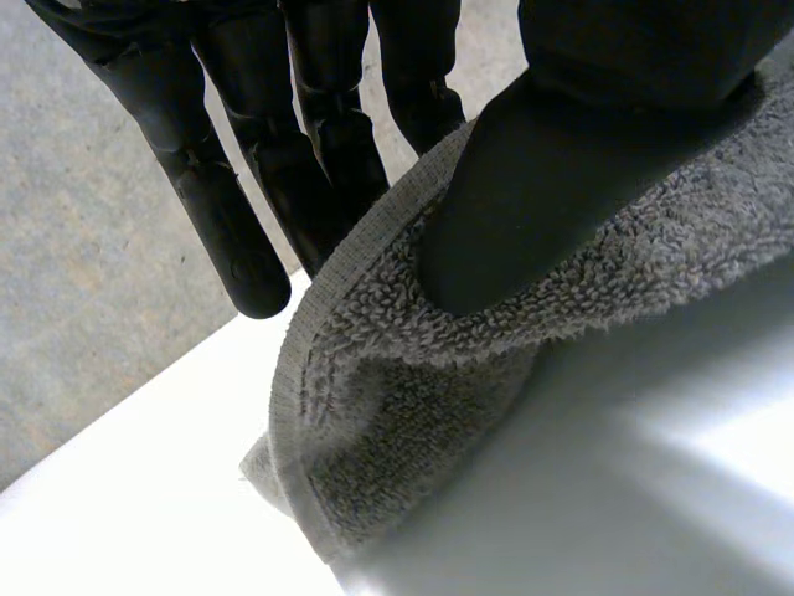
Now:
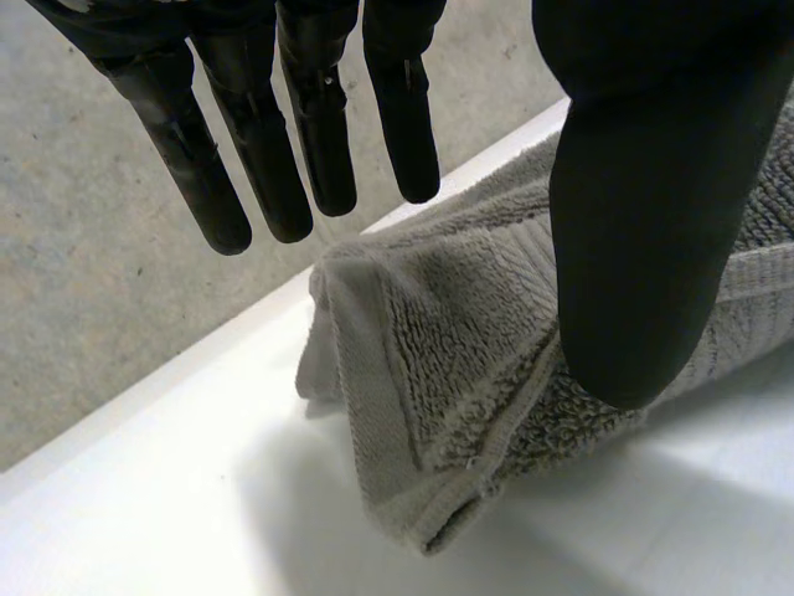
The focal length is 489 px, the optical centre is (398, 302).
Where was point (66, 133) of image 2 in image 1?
[112, 142]
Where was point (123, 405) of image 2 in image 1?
[176, 373]
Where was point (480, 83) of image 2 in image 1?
[502, 49]
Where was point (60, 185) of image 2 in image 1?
[112, 189]
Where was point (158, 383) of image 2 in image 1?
[202, 355]
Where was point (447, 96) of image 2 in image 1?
[466, 66]
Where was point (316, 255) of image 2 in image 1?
hidden
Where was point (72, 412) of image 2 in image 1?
[139, 376]
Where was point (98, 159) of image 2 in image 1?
[141, 163]
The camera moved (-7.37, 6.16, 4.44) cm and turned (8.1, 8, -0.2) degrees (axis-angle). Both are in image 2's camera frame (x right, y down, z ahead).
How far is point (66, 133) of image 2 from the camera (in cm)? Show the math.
Match in image 1: (112, 142)
Lens distortion: small
With the camera's turn undone = (112, 142) rotated by (-8.1, -8, 0.2) degrees = (25, 203)
Disparity in y = 203 - 133 = 70 px
Pixels from centre = 203 - 302 = -99 px
Depth = (focal length * move down - pixels from centre * move ahead) / disparity = (489 * 6.16 - (-99) * 4.44) / 70 = (3012.24 - (-439.56)) / 70 = 3451.8 / 70 = 49.3 cm
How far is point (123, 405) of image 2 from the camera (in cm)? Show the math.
Match in image 1: (176, 373)
Lens distortion: small
With the camera's turn undone = (176, 373) rotated by (-8.1, -8, 0.2) degrees = (78, 453)
Disparity in y = 453 - 405 = 48 px
Pixels from centre = 453 - 302 = 151 px
Depth = (focal length * move down - pixels from centre * move ahead) / disparity = (489 * 6.16 - 151 * 4.44) / 48 = (3012.24 - 670.44) / 48 = 2341.8 / 48 = 48.8 cm
